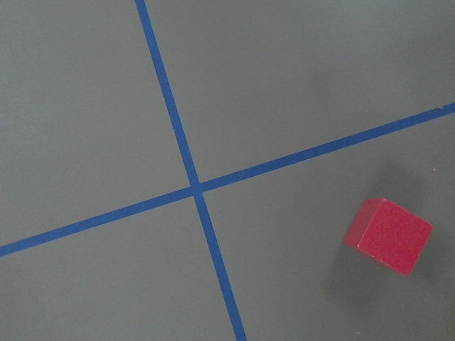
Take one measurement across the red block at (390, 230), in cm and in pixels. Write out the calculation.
True span: about 5.1 cm
Edge pixels: (375, 259), (403, 208)
Span in pixels = sqrt((403 - 375)^2 + (259 - 208)^2) = 58 px
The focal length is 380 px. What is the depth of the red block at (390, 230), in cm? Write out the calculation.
Distance from the camera = focal length * true span / span in pixels = 380 * 5.1 / 58 = 33.4 cm
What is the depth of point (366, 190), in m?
0.386
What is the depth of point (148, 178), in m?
0.395
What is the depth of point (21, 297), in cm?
38.4
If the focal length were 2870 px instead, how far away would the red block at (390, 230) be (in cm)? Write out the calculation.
Distance from the camera = focal length * true span / span in pixels = 2870 * 5.1 / 58 = 252.4 cm
